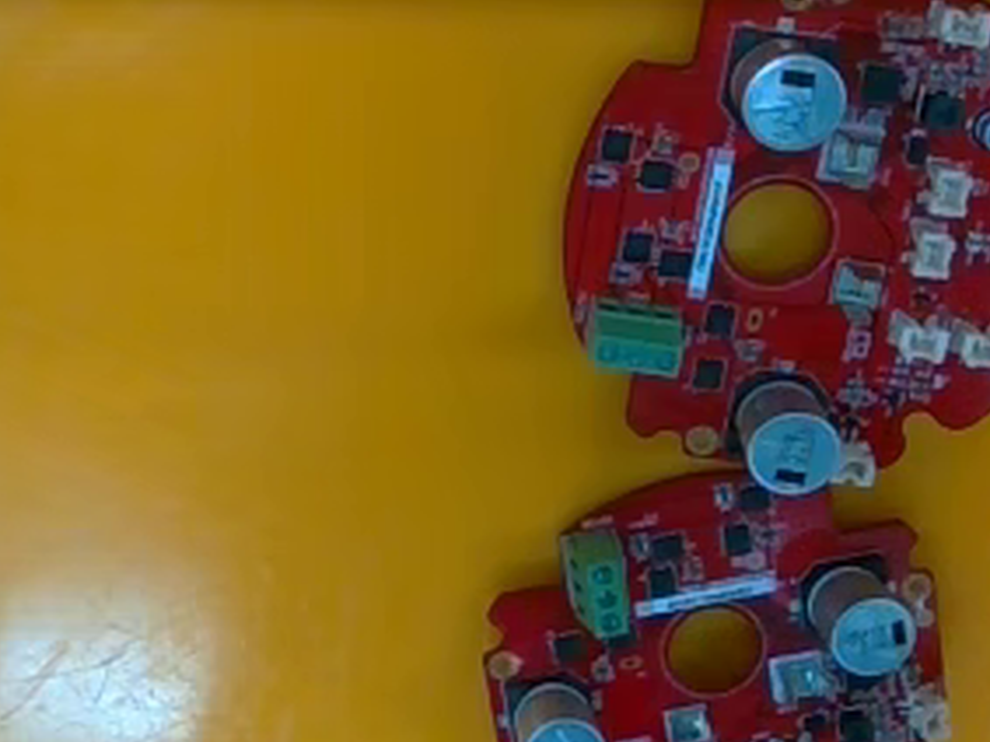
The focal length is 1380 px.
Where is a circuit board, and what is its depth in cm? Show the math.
Position in the image: (589, 691)
Edges: (492, 702), (940, 646)
Size in pixels = √((940 - 492)² + (702 - 646)²) = 451 px
Real size ≈ 9.1 cm
Depth = focal length × real size / size in pixels = 1380 × 9.1 / 451 = 27.8 cm
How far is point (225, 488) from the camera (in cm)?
26.7
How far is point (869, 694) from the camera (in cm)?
27.3
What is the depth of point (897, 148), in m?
0.238
